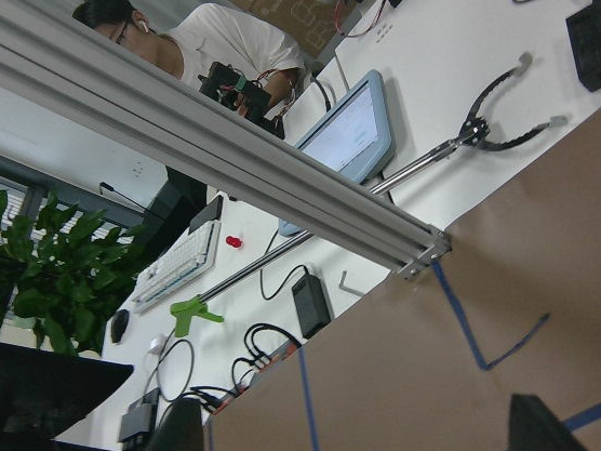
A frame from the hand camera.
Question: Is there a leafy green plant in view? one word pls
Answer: Yes

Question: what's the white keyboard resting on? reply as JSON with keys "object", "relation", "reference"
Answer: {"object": "white keyboard", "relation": "on", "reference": "white table"}

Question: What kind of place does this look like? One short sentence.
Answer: It looks like an indoor workspace with electronics and tools spread over a white table.

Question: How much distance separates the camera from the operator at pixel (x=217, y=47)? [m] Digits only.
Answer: 1.429

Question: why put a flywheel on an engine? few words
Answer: To smooth out its rotation

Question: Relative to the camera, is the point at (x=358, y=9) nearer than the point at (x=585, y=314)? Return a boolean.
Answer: False

